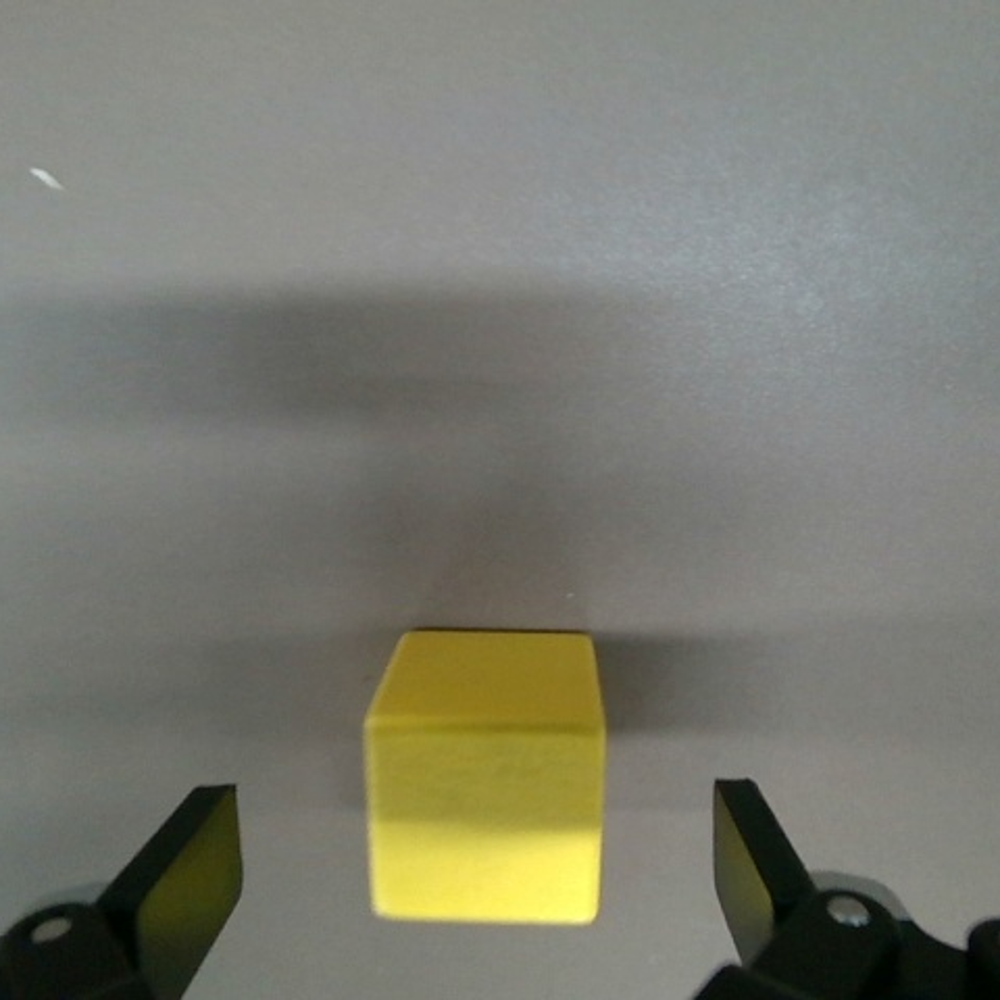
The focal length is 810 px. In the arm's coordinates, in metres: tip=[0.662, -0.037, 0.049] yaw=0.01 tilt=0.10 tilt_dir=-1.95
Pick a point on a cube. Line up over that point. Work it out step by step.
Cube: at (484, 776)
Spot straight below the gripper: (479, 783)
Error right in the picture ≈ 0.002 m
Error up in the picture ≈ 0.002 m
Picture right, in the arm's axes = (cos(yaw), sin(yaw)) = (cos(0.01), sin(0.01)) = (1.000, 0.010)
Picture up, in the arm's axes = (-sin(yaw), cos(yaw)) = (-0.010, 1.000)
Move = error right × picture right + error up × picture up = 0.002 × (1.000, 0.010) + 0.002 × (-0.010, 1.000) = (0.002, 0.002) m
New position = tip + move = (0.662, -0.037) + (0.002, 0.002) = (0.664, -0.035) m
Distance to move = √(0.002² + 0.002²) = 0.003 m
Lined up before moving (within 0.02 m)? 0.003 < 0.02, so yes
